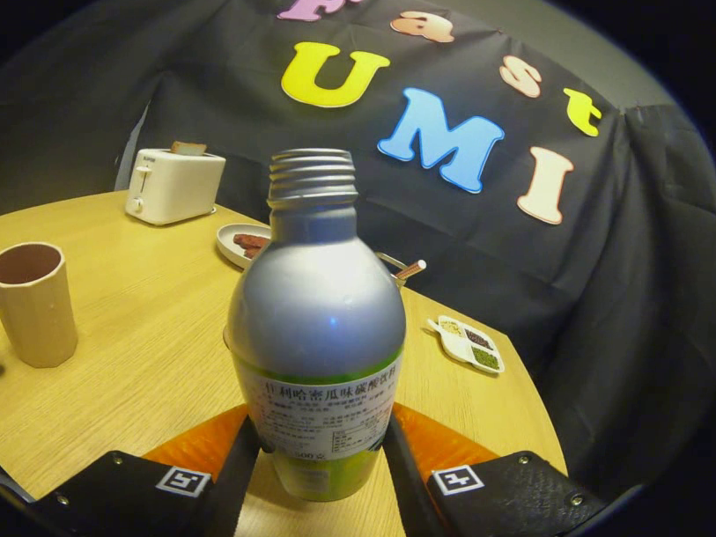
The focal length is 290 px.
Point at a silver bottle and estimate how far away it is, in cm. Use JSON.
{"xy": [314, 332], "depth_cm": 7.9}
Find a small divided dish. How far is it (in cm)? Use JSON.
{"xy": [468, 343], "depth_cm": 48.5}
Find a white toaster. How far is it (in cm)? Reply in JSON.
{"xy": [173, 180], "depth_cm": 49.8}
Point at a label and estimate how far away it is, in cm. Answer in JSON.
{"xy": [319, 420], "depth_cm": 9.1}
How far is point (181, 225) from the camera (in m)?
0.572
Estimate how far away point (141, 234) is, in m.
0.487
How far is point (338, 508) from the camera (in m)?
0.183
